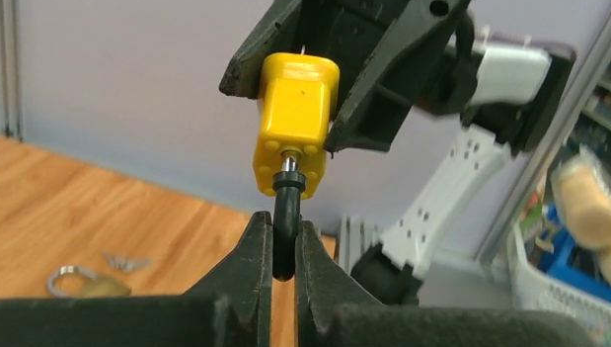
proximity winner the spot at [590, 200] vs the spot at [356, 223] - The spot at [590, 200]
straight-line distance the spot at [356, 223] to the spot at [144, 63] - 20.6 in
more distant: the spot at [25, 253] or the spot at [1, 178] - The spot at [1, 178]
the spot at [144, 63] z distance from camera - 31.4 in
